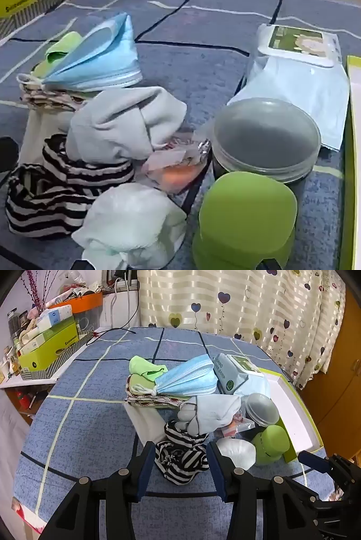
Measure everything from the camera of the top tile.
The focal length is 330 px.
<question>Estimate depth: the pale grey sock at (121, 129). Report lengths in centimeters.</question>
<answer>20.3 cm</answer>
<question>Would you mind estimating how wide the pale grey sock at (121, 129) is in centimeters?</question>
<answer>4.9 cm</answer>
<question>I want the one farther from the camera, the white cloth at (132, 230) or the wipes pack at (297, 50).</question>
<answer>the wipes pack</answer>
